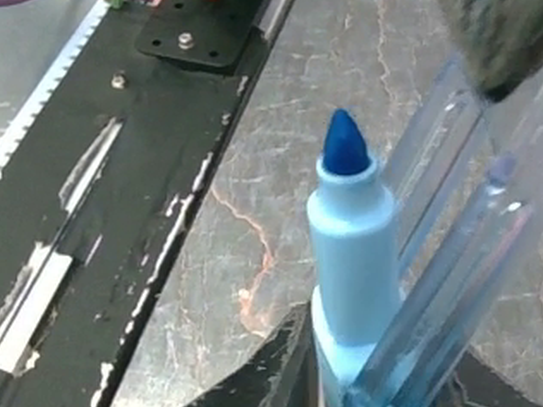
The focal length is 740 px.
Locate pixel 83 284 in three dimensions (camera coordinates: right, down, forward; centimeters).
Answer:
(-9.9, 4.4, 41.4)

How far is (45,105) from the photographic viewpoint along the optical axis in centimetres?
49.2

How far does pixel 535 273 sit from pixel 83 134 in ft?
0.927

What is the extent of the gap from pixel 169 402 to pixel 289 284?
88 millimetres

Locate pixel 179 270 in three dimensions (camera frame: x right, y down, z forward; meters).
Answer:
(-0.049, 0.037, 0.416)

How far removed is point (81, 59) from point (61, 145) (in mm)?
74

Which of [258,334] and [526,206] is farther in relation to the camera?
[258,334]

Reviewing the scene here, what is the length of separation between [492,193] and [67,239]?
38.3 cm

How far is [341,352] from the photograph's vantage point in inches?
3.74

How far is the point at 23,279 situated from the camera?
0.415m

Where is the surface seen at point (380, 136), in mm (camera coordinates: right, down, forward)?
(70, -42, 467)

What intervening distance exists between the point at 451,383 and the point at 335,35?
1.478ft

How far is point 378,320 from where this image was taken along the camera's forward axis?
92 mm

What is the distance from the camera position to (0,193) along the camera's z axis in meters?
0.451

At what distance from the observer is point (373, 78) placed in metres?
0.499

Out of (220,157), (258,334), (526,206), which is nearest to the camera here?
(526,206)

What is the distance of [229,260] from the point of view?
16.45 inches

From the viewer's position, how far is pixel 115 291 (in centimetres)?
41.0

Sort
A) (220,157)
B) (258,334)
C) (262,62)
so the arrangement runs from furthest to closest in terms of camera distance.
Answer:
(262,62), (220,157), (258,334)

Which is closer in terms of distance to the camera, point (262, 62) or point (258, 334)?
point (258, 334)

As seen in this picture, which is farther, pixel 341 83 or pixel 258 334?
pixel 341 83

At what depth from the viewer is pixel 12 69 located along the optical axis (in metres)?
0.517

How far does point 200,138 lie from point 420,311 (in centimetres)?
39.6
